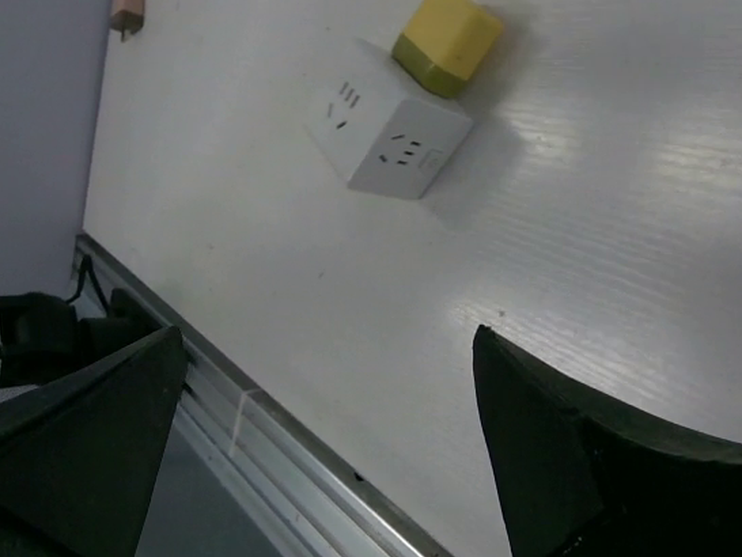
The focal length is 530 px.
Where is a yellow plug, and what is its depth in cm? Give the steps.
Location: (447, 38)
Edges: (410, 18), (478, 65)
Size in the image = sqrt((478 - 410)^2 + (65 - 18)^2) = 83 px
Real size ≈ 4.4 cm
Depth = focal length * real size / size in the image = 530 * 4.4 / 83 = 28.1 cm
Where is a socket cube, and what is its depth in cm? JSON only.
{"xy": [390, 139], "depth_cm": 27.0}
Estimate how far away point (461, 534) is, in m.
0.290
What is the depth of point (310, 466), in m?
0.385
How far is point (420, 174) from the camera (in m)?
0.301
